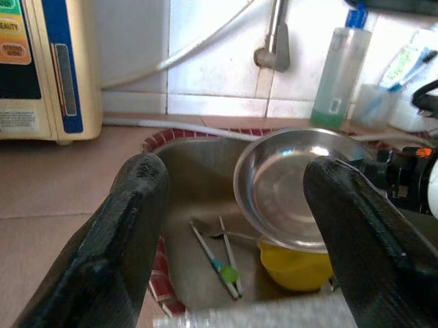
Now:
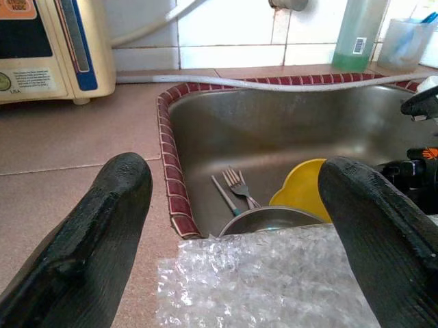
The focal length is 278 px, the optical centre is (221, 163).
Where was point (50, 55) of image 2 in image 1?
[39, 98]
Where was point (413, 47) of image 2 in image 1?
[382, 110]
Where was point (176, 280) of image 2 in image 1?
out of view
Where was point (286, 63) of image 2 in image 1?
[268, 116]
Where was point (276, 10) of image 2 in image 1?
[260, 68]
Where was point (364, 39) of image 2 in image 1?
[339, 100]
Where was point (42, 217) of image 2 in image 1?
[6, 272]
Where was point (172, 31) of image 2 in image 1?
[161, 79]
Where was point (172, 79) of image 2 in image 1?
[158, 124]
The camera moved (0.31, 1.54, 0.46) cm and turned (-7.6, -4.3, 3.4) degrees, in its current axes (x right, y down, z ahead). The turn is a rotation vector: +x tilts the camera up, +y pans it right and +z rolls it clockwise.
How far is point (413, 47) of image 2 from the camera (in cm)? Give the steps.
Same point in image 1: (382, 110)
Lens distortion: small
With the camera's turn undone = (382, 110) rotated by (7.6, 4.3, -3.4) degrees = (413, 56)
Shift in y = 56 - 47 = 9 px, too small to triangulate
Depth by eye: about 47.4 cm
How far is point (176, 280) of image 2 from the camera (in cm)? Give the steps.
Same point in image 1: out of view, so can't triangulate
Depth by eye: about 11.7 cm
